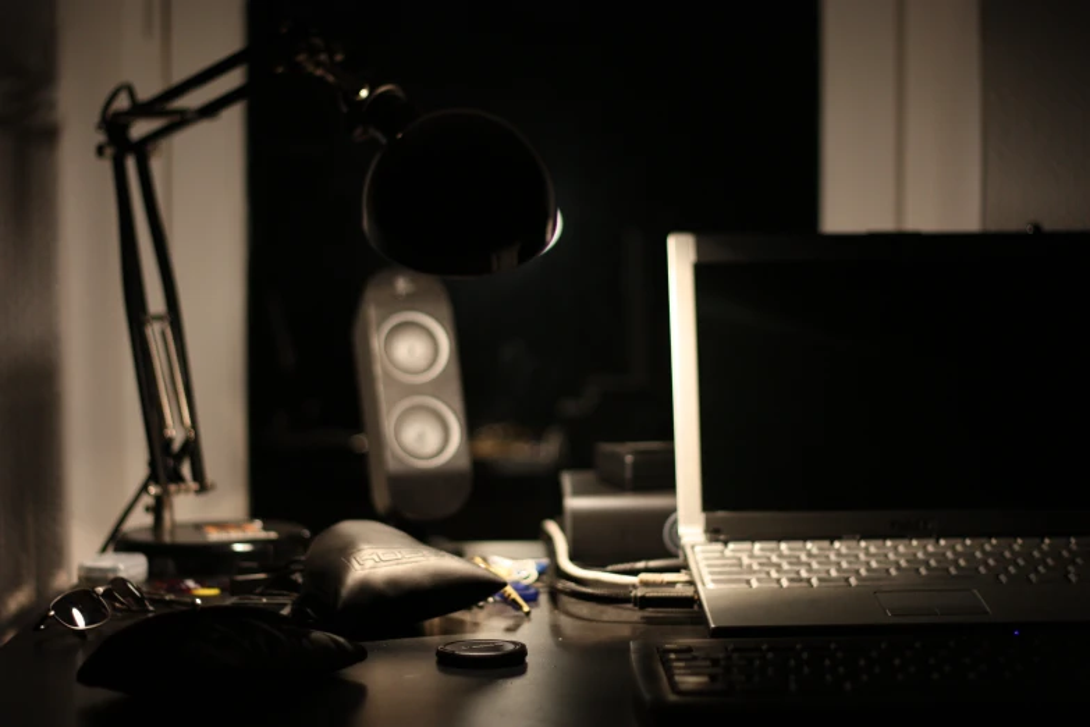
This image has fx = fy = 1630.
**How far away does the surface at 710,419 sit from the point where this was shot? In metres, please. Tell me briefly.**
Looks like 1.41 m.

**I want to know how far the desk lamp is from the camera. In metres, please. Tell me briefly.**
Roughly 1.34 m from the viewpoint.

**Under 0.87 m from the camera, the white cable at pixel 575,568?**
Nope

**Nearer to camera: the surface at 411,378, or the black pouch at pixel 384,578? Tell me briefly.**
Closer: the black pouch at pixel 384,578

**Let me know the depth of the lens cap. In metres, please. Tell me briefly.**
Close to 1.18 m.

